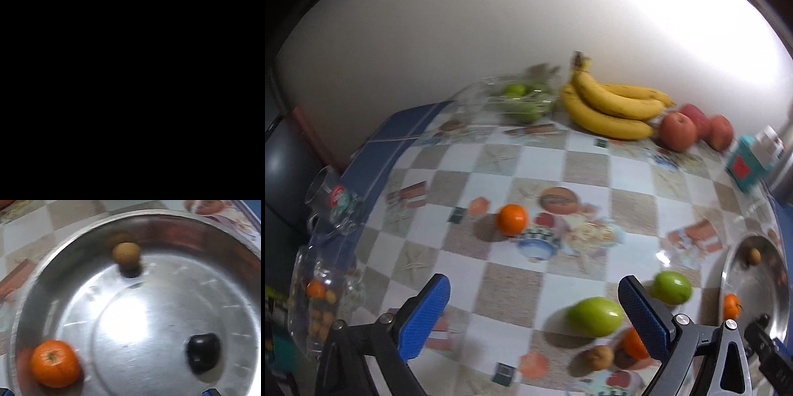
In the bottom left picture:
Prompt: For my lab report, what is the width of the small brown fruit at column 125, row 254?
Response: approx. 2.4 centimetres

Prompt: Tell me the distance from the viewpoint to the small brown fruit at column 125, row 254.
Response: approx. 18.5 centimetres

